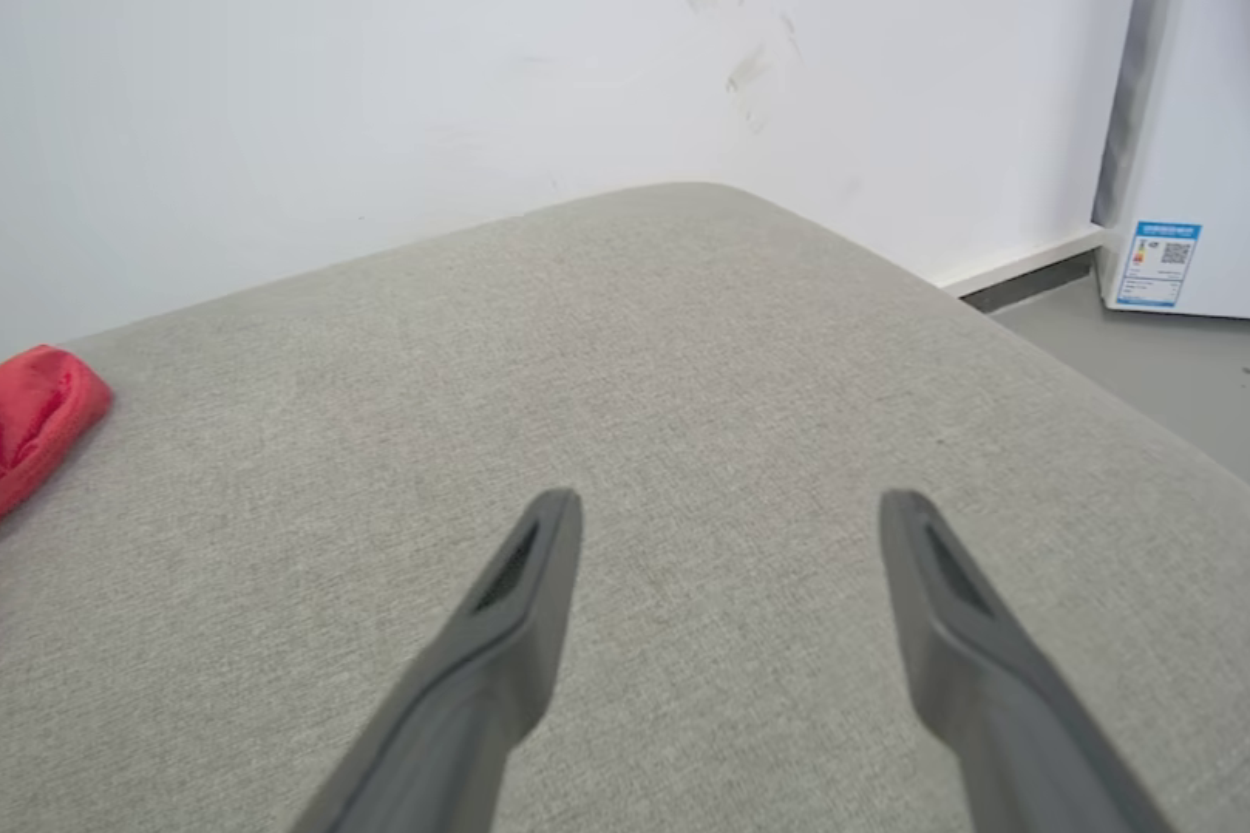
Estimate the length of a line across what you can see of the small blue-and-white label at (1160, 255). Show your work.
Actual size ≈ 9.9 cm
Edge pixels: (1147, 306), (1169, 222)
Size in pixels = sqrt((1169 - 1147)^2 + (306 - 222)^2) = 87 px
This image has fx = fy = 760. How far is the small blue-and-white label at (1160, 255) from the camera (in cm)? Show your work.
Depth = focal length * actual size / size in pixels = 760 * 9.9 / 87 = 86.5 cm
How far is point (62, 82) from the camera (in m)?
0.50
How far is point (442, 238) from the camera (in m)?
0.48
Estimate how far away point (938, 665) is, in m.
0.08
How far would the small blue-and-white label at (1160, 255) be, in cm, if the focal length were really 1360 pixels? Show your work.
Depth = focal length * actual size / size in pixels = 1360 * 9.9 / 87 = 154.8 cm
